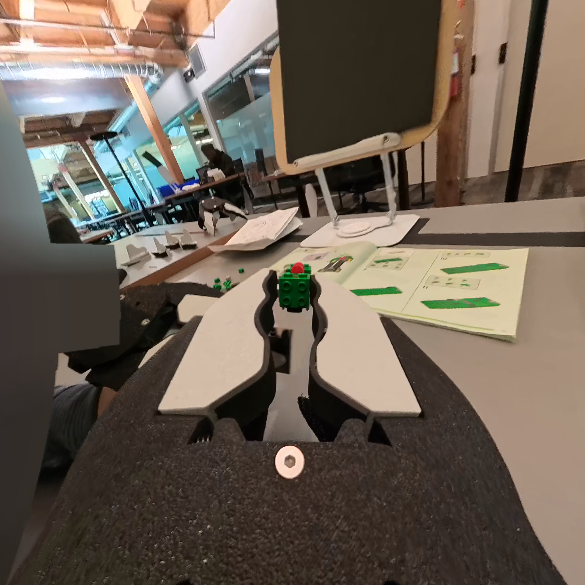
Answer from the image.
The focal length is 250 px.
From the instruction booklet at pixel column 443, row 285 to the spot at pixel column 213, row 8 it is five hundred ninety-three centimetres.
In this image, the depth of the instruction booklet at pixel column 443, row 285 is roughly thirty centimetres.
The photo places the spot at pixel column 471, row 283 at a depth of twenty-nine centimetres.
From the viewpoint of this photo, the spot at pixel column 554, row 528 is twelve centimetres away.
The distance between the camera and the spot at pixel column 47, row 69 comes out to three hundred twenty-six centimetres.
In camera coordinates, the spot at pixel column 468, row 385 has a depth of nineteen centimetres.
